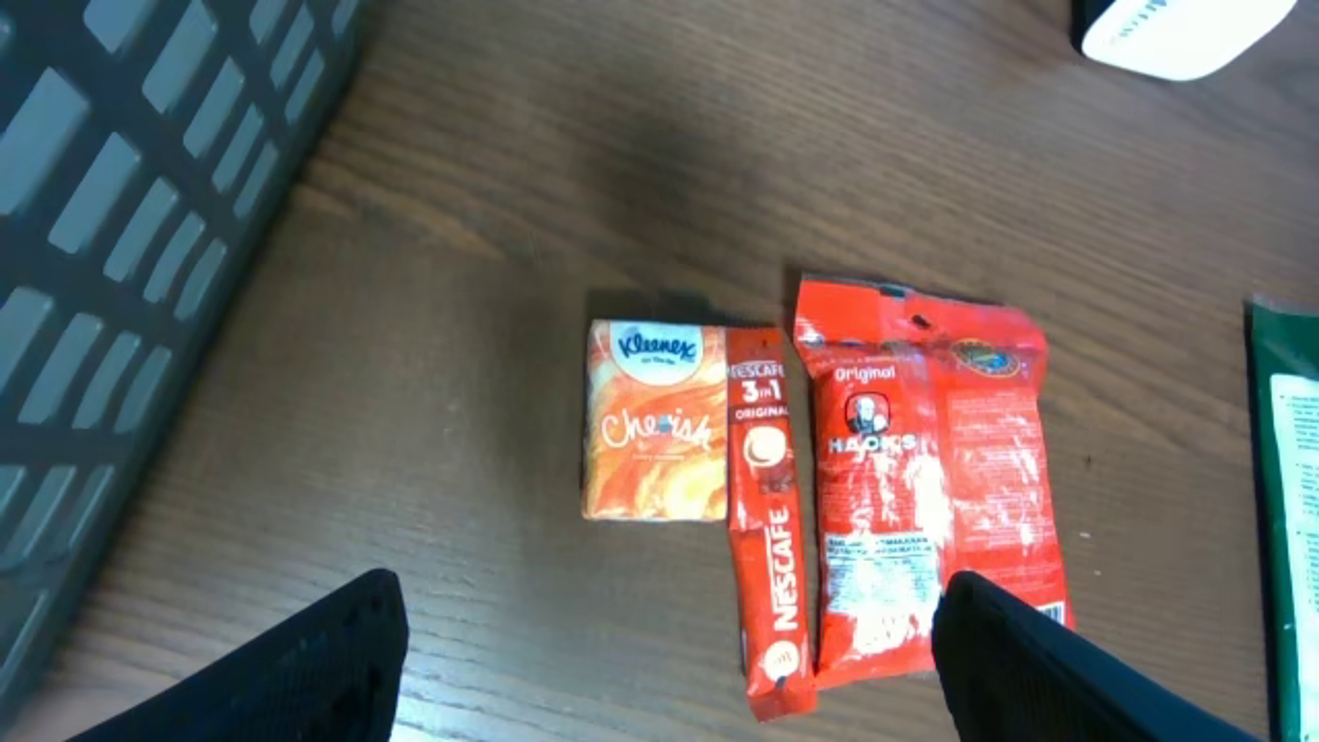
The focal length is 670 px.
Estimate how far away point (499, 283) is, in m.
0.274
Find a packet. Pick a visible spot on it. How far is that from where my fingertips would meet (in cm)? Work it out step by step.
Where the fingertips would meet: pixel (657, 608), depth ≈ 9.5 cm
Packet: pixel (922, 361), depth ≈ 27.1 cm
Forward = object depth - fingertip depth = 27.1 - 9.5 = 17.6 cm
Right of the fingertips ≈ 10.5 cm
Down from the fingertips ≈ -3.8 cm
Straight-line distance = √(forward² + right² + down²) = √(17.6² + 10.5² + (-3.8)²) = 20.8 cm
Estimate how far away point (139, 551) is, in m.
0.229
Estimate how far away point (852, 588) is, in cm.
26.2
